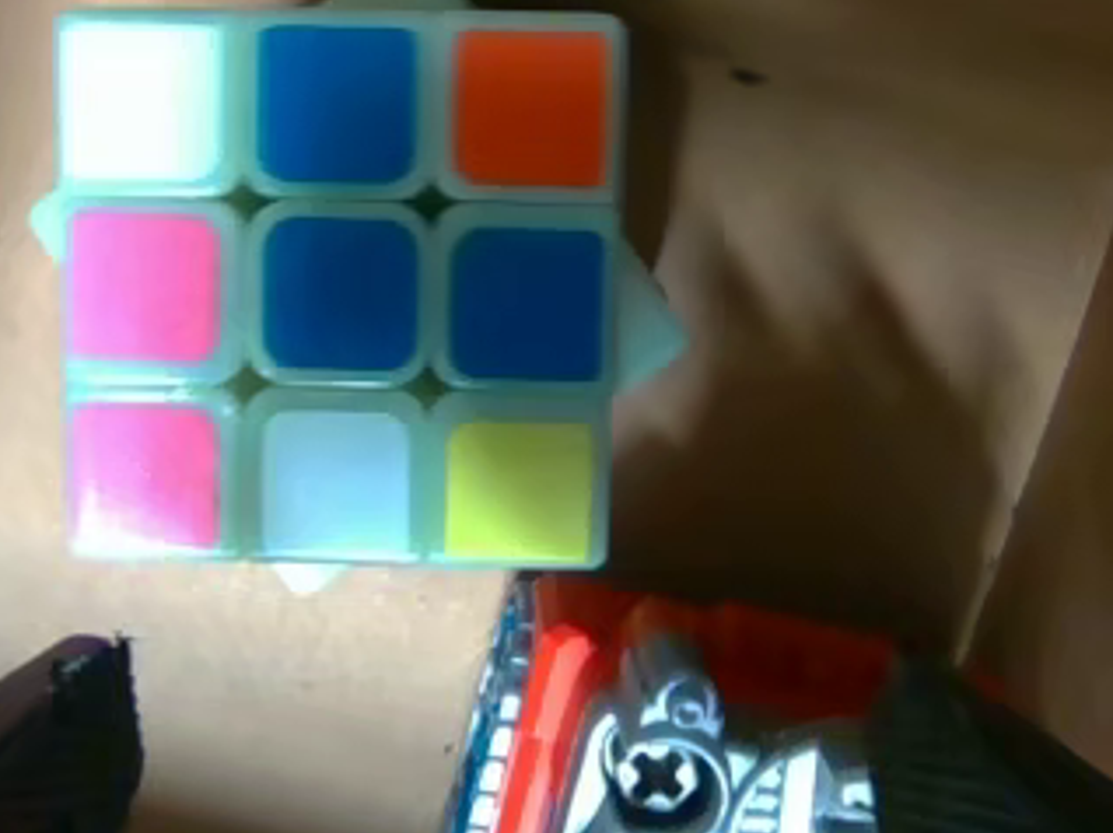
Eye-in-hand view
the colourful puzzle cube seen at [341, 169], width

approximately 2.2 in

